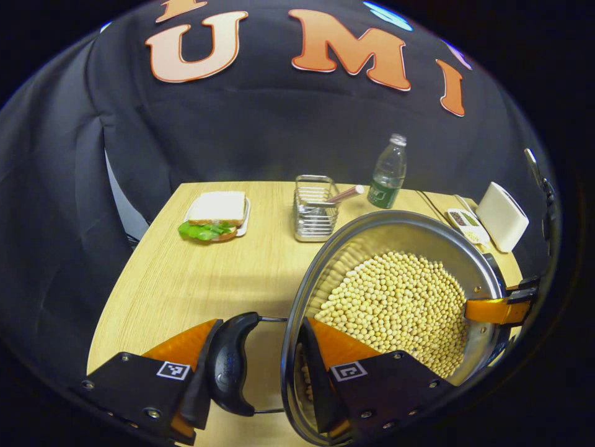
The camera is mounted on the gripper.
### Which object lies further away from the lens, the spot at (x=158, y=89) or the spot at (x=158, y=297)?
That would be the spot at (x=158, y=89).

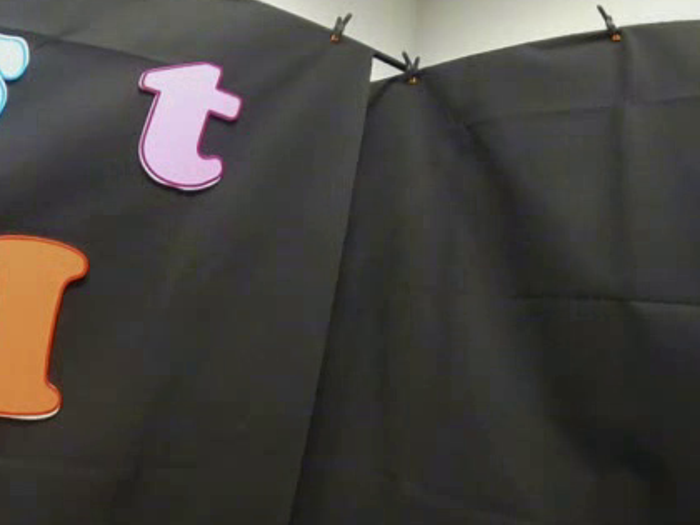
### Which object lies further away from the lens, the spot at (x=130, y=170) or the spot at (x=347, y=257)?
That would be the spot at (x=347, y=257).

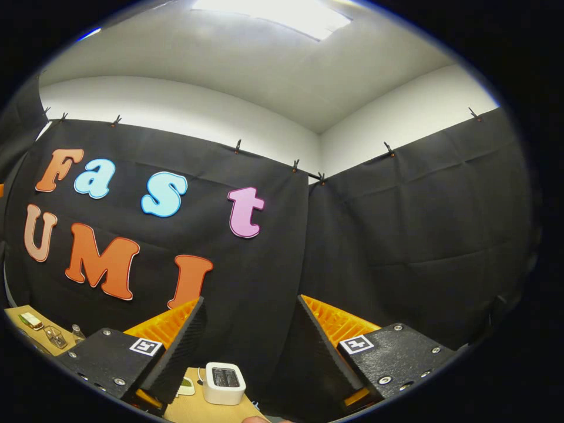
### Which object lies further away from the lens, the spot at (x=180, y=249) or the spot at (x=158, y=125)?
That would be the spot at (x=158, y=125).

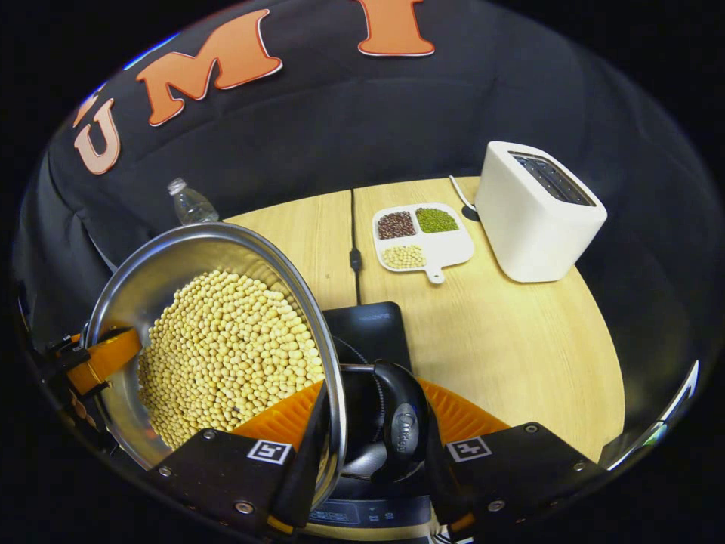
### Which object lies further away from the lens, the spot at (x=236, y=304) or the spot at (x=242, y=243)?
That would be the spot at (x=236, y=304).

